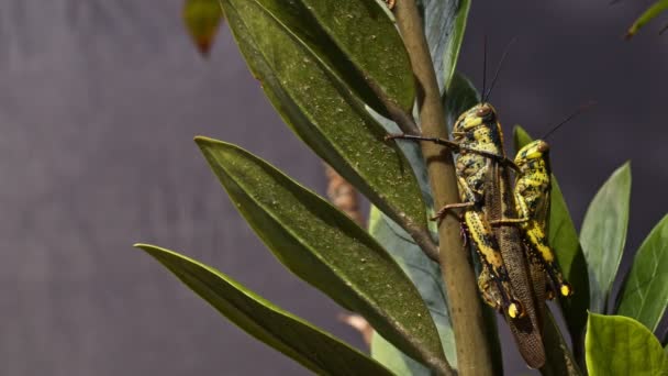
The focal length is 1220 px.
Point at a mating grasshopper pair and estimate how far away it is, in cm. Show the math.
Location: (507, 222)
Edges: (476, 106), (542, 363)
Apparent size = sqrt((542 - 476)**2 + (363 - 106)**2) = 265 px
Actual size ~ 6.9 cm
Distance = focal length * actual size / apparent size = 1220 * 6.9 / 265 = 31.8 cm
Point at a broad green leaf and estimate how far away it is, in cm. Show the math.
Location: (325, 250)
Edges: (198, 137), (444, 357)
Apparent size = sqrt((444 - 198)**2 + (357 - 137)**2) = 330 px
Actual size ~ 7.2 cm
Distance = focal length * actual size / apparent size = 1220 * 7.2 / 330 = 26.6 cm
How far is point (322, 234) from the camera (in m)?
0.26
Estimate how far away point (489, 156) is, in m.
0.32
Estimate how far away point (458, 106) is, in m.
0.32
